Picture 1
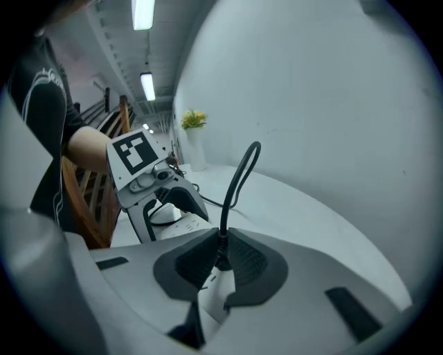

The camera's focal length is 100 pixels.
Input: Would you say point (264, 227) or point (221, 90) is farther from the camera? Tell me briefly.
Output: Looks like point (221, 90).
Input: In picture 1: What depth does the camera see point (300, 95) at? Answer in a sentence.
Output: That's 22.3 cm.
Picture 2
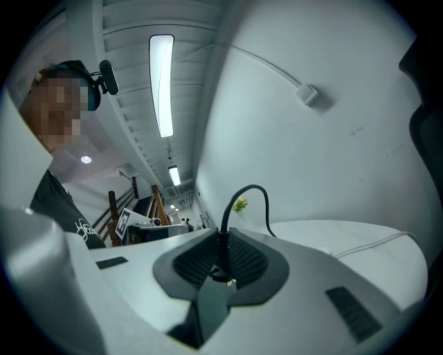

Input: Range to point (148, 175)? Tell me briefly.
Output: About 219.7 cm.
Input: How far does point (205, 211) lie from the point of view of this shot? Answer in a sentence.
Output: The camera is 345.5 cm from point (205, 211).
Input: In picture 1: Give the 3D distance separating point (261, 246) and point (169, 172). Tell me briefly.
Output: Best guess: 16.7 cm.
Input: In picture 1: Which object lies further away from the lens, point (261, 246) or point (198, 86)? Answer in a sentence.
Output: Point (198, 86), it's more distant.
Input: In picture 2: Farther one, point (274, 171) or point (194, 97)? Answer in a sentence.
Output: Point (194, 97) is the farther one.
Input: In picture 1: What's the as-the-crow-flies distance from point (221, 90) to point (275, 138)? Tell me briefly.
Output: Roughly 50.7 cm in a straight line.
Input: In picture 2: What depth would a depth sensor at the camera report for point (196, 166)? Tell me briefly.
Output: Roughly 270.7 cm from the viewpoint.
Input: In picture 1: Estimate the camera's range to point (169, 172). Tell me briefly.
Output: Maybe 16.9 cm.
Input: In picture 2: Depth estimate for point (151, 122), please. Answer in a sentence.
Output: Point (151, 122) sits about 136.7 cm away.
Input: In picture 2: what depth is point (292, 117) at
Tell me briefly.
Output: About 46.3 cm from the camera.
